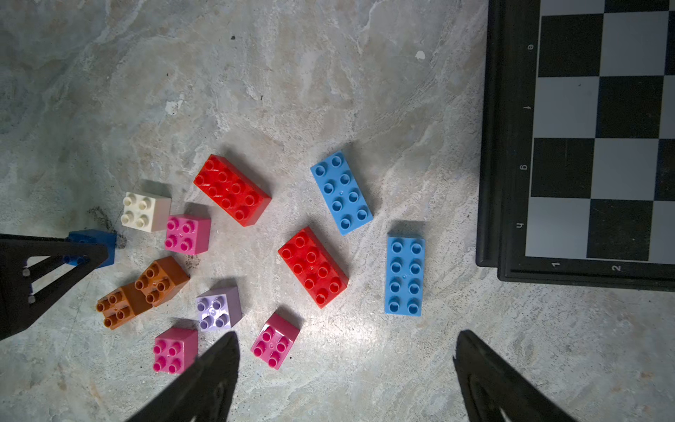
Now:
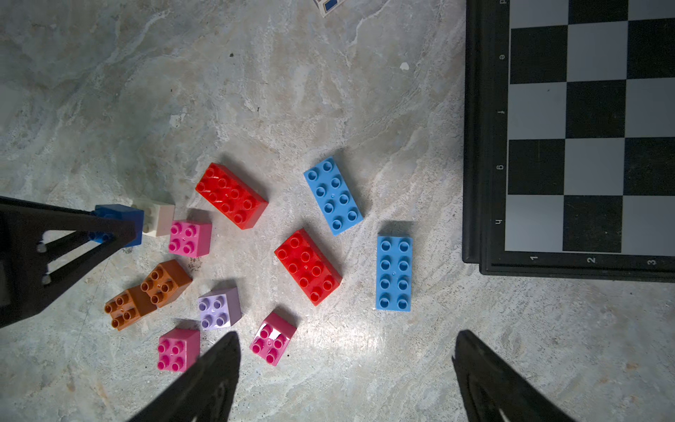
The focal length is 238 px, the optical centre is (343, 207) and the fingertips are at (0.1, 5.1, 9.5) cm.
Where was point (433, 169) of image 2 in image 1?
[448, 167]
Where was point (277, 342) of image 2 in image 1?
[280, 345]
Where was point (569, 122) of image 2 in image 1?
[599, 120]
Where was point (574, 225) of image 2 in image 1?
[600, 231]
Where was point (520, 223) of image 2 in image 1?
[542, 227]
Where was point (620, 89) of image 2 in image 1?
[657, 85]
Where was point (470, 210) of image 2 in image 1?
[486, 211]
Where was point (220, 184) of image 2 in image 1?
[220, 178]
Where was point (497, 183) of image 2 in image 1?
[519, 184]
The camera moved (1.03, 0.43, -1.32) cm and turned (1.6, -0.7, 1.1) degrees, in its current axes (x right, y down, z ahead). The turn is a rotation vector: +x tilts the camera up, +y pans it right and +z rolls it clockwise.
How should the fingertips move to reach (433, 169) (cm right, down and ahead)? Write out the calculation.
In image 1: (448, 167)
Lens distortion: small
Without the rotation = (448, 167) rotated by (-1.6, 0.7, -1.1) degrees = (450, 172)
Disparity in x = 450 - 433 = 17 px
Pixels from centre = 450 - 343 = 107 px
Depth = (focal length · move right - pixels from centre · move ahead) / disparity = (238 · 1.03 - 107 · (-1.32)) / 17 = (245.14 - (-141.24)) / 17 = 386.38 / 17 = 22.7 cm
Right of the camera ≈ 8.6 cm
Down from the camera ≈ -3.4 cm
Offset = (right, down, depth) - fingertips = (8.6, -3.4, 22.7) - (0.1, 5.1, 9.5) = (8.5, -8.5, 13.2) cm
Between the fingers? no
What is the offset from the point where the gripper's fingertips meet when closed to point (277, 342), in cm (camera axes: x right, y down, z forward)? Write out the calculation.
In image 1: (280, 345)
Lens distortion: small
Without the rotation = (280, 345) rotated by (-1.6, 0.7, -1.1) degrees = (285, 355)
Disparity in y = 355 - 342 = 13 px
Pixels from centre = 355 - 207 = 148 px
Depth = (focal length · move down - pixels from centre · move ahead) / disparity = (238 · 0.43 - 148 · (-1.32)) / 13 = (102.34 - (-195.36)) / 13 = 297.7 / 13 = 22.9 cm
Right of the camera ≈ -6.4 cm
Down from the camera ≈ 12.2 cm
Offset = (right, down, depth) - fingertips = (-6.4, 12.2, 22.9) - (0.1, 5.1, 9.5) = (-6.5, 7.1, 13.4) cm
Between the fingers? no
